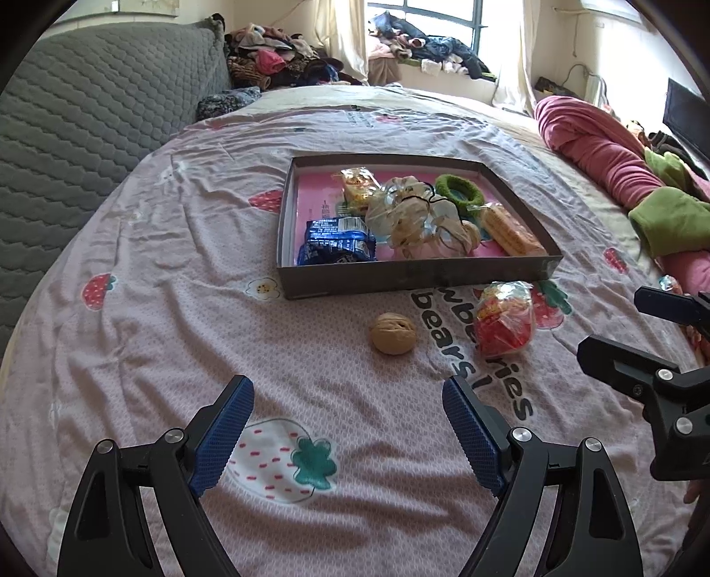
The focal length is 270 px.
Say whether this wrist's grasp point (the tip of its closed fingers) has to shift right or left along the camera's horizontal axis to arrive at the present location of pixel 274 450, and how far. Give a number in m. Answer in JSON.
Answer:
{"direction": "left", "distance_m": 0.047}

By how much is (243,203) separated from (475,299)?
289 millimetres

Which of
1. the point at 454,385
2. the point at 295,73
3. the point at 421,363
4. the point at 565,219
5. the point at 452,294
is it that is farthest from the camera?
the point at 295,73

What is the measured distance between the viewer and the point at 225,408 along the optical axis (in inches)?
3.41

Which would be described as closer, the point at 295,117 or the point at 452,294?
the point at 452,294

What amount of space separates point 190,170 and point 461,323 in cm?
48.4

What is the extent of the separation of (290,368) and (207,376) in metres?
0.062

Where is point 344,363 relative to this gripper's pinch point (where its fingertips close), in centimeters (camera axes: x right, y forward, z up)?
(-0.5, 6.0, -0.6)

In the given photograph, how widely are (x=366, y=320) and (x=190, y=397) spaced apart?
14.7cm

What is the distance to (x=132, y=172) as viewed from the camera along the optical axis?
375 mm

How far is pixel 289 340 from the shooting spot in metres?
0.201

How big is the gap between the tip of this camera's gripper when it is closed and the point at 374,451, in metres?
0.058

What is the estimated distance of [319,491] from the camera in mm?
131

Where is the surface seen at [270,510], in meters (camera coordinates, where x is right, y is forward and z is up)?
(-0.046, 0.120, -0.118)

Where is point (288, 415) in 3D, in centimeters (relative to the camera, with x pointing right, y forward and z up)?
(-4.0, 16.2, -7.0)

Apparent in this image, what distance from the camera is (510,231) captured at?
0.252 metres

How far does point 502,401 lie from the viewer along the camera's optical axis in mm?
166

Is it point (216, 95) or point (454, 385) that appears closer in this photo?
point (454, 385)

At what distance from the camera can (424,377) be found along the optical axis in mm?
184

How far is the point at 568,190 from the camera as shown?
0.402 m

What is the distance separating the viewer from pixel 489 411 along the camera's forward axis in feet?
0.271

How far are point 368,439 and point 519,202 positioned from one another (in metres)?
0.338

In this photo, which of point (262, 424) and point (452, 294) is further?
point (452, 294)

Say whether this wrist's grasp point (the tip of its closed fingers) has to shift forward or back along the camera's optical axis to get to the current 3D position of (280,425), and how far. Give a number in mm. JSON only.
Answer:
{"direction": "forward", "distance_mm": 26}

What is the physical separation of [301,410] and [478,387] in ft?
0.404

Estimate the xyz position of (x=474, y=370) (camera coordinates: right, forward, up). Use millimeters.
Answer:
(90, 183, -48)

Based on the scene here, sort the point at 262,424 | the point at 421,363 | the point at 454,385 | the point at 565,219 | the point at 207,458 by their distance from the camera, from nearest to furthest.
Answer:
1. the point at 207,458
2. the point at 454,385
3. the point at 262,424
4. the point at 421,363
5. the point at 565,219
